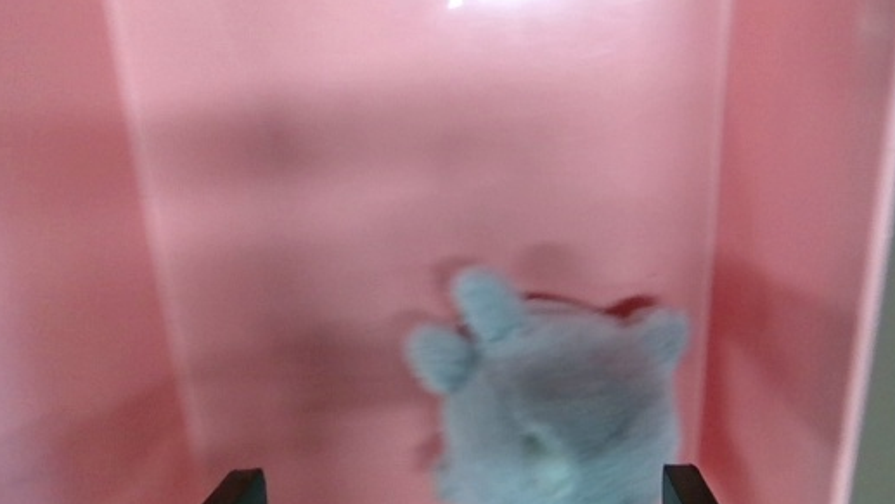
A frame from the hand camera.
[request] To point directly at the pink bin seen at (288, 68), which way does the arm need to shift in the wrist camera view, upward or downward?
[reply] Up
[request] Which side would I find the pink bin seen at (288, 68) on relative to my fingers, left or right?
[reply] Left
[request] Are the gripper and the plush toy seen at (561, 423) aligned to within 5 cm?
[reply] Yep
[request] In this picture, how far from the camera is the pink bin seen at (288, 68)?
[reply] About 23.8 cm
[request] If the hand keeps moving straight where it points, how far until the fingertips are level with the plush toy seen at (561, 423)?
[reply] About 4.6 cm
